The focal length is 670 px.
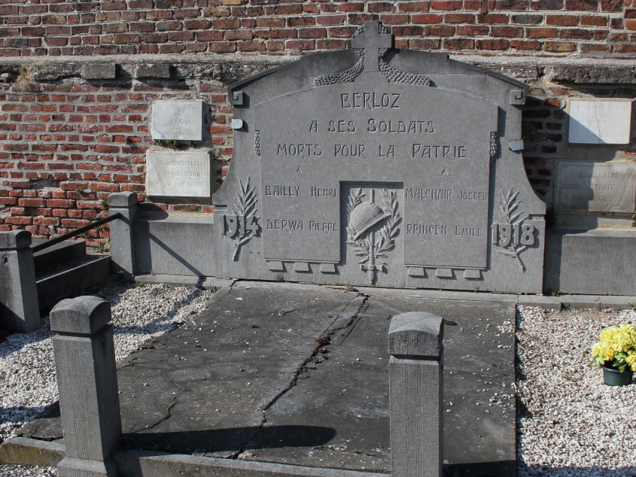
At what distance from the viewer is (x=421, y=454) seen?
9.81 ft

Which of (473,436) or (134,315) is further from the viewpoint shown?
(134,315)

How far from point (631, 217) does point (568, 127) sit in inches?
39.0

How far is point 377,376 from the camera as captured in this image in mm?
4458

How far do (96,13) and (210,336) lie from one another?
384 cm

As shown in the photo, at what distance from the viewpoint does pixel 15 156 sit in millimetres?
7301

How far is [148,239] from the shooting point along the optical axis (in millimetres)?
6784

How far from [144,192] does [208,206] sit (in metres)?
0.73

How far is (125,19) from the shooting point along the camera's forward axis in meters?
6.94

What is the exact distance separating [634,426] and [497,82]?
308 centimetres

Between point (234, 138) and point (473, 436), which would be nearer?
point (473, 436)

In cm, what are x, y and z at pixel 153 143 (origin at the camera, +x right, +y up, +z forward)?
(-170, 98, 693)

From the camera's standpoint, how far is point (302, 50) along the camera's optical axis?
662 cm

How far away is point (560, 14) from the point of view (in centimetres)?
606

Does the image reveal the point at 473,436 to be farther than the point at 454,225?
No

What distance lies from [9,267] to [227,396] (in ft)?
7.89

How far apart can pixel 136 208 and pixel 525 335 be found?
13.1ft

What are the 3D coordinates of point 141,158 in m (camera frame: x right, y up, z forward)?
(-1.83, 0.83, 6.99)

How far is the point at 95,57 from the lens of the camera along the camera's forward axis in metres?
7.03

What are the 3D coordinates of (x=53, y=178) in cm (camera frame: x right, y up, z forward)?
(-287, 65, 727)

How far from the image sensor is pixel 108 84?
695 cm
